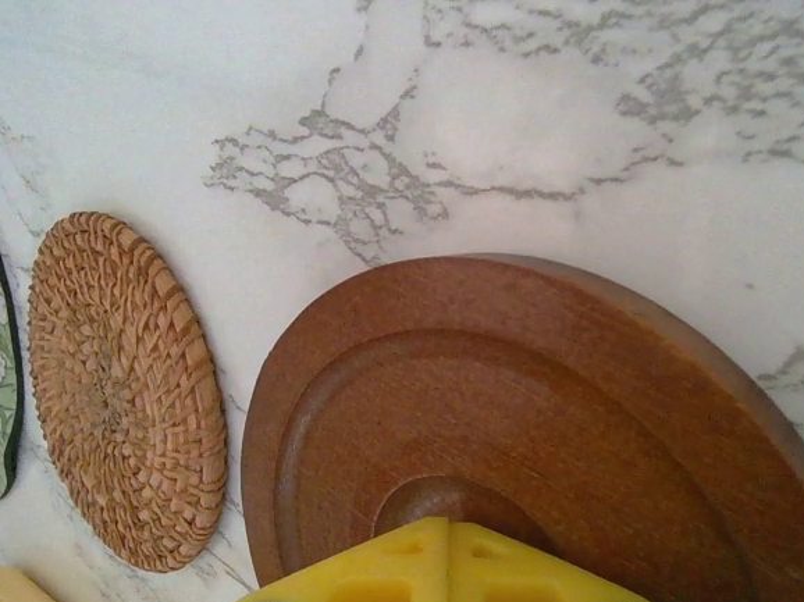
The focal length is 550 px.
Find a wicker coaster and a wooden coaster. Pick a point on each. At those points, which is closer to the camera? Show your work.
Wicker coaster: at (125, 389), depth ≈ 15.3 cm
Wooden coaster: at (557, 417), depth ≈ 7.4 cm
Comparison: 7.4 < 15.3
Answer: wooden coaster
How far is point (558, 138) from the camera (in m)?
0.078
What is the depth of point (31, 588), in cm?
22.1
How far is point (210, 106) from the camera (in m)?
0.120
